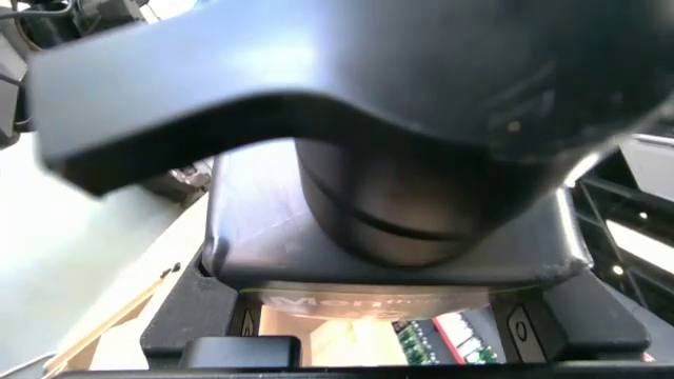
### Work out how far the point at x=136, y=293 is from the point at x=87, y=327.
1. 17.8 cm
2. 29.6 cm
1

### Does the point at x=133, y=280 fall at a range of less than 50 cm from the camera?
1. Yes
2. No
2

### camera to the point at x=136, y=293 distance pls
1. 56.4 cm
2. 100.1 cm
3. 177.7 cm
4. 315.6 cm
2

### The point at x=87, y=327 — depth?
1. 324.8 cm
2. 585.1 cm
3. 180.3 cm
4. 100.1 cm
4

